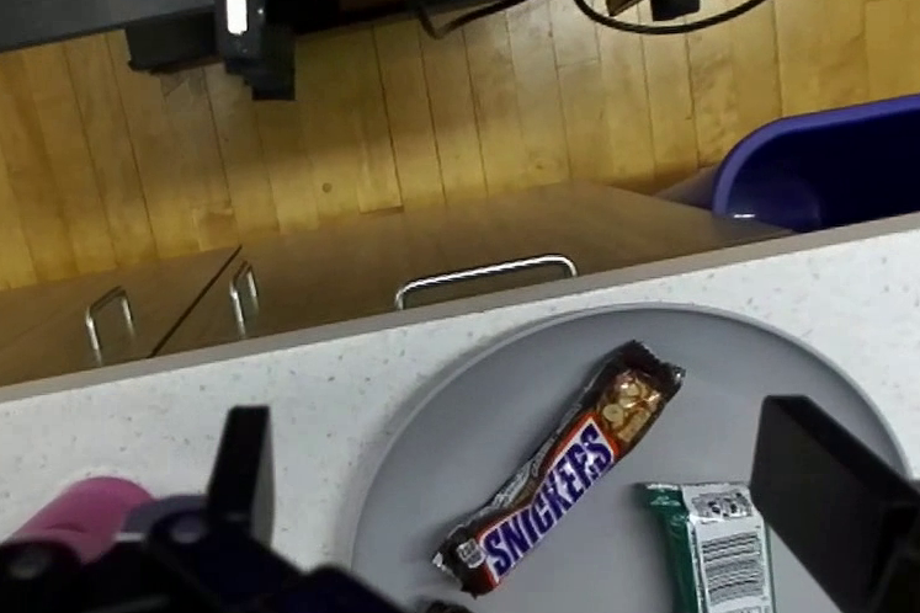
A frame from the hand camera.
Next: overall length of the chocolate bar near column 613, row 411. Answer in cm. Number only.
13.1
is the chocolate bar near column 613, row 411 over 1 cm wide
yes
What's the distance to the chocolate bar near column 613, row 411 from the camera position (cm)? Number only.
38.3
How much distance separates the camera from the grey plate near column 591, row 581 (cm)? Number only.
42.7
